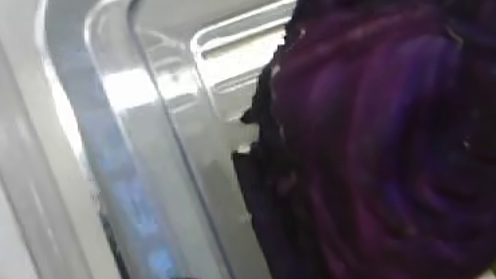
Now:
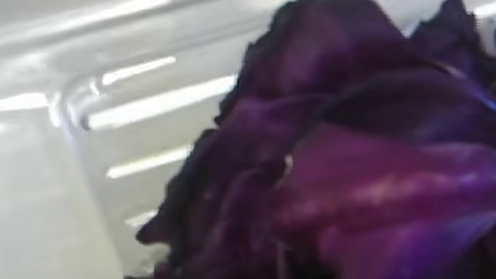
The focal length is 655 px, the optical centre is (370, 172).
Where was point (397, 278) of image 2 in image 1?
moved
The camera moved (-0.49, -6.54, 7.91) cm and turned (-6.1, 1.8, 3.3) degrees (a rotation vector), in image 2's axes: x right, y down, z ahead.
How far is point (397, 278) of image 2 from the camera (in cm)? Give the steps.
Match in image 1: it moved, so can't triangulate
Depth: about 9.5 cm
